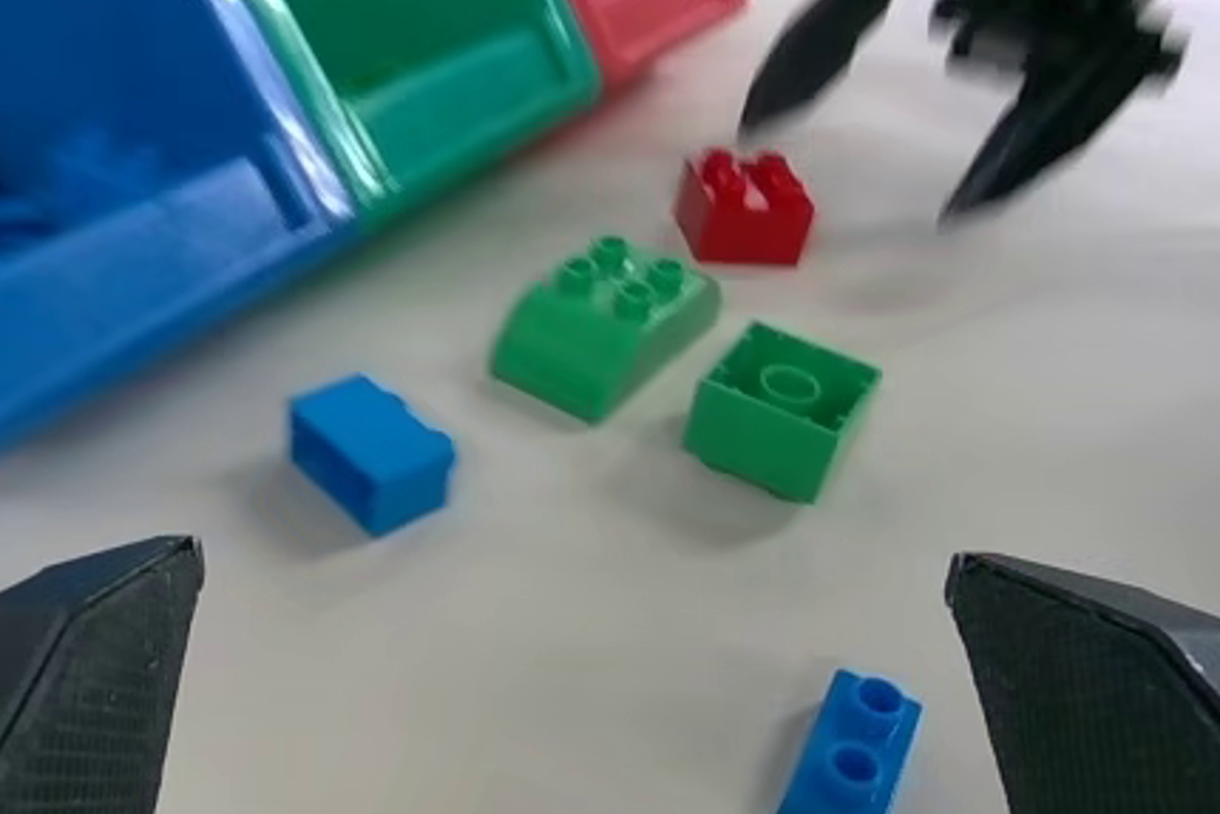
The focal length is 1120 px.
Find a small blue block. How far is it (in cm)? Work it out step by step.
Position in the image: (378, 463)
Edges: (309, 392), (433, 508)
Size in the image = √((433 − 309)² + (508 − 392)²) = 170 px
Physical size ≈ 3.6 cm
Depth = focal length × physical size ÷ size in the image = 1120 × 3.6 ÷ 170 = 23.7 cm
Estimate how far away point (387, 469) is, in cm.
21.7
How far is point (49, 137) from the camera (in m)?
0.288
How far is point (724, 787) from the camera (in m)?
0.181
